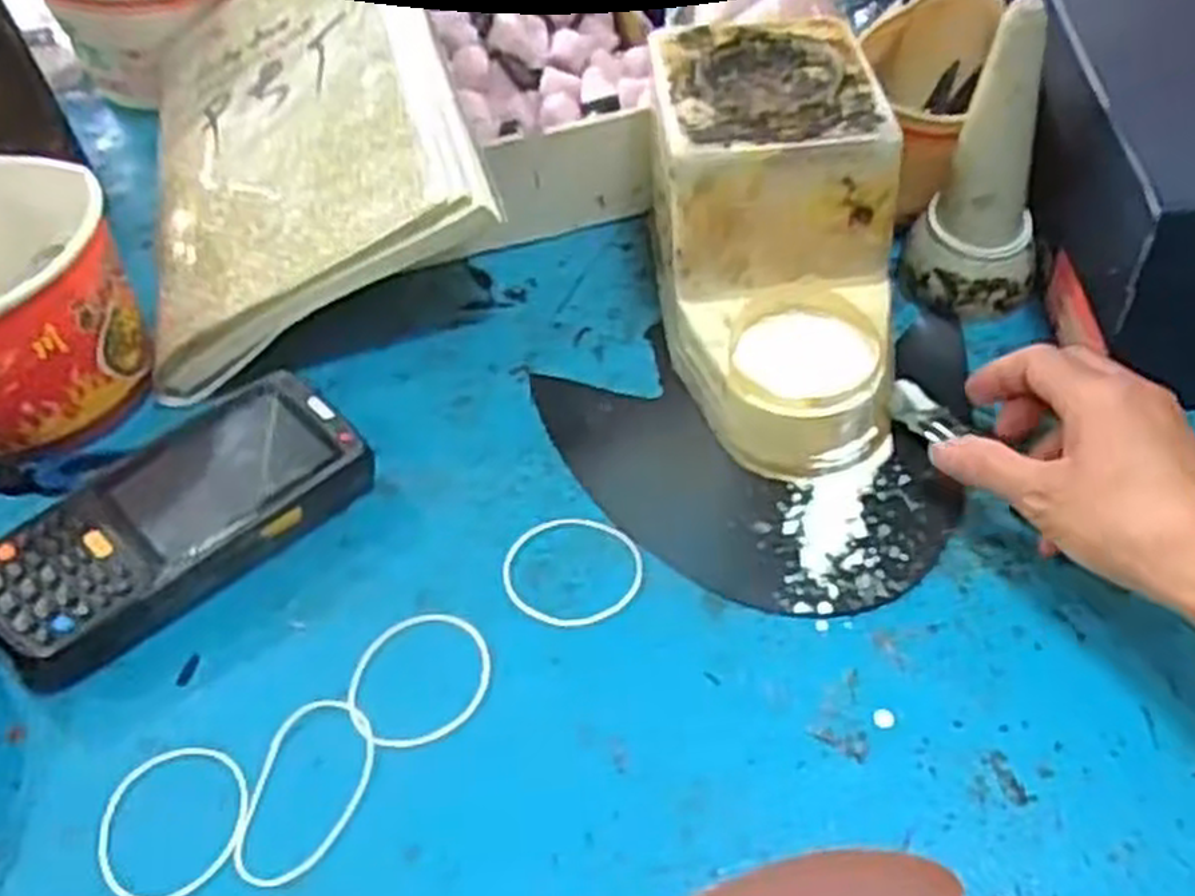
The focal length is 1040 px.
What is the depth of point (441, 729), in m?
0.396
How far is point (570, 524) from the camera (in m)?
0.430
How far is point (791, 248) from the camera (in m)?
0.429
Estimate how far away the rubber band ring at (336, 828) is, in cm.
37.3
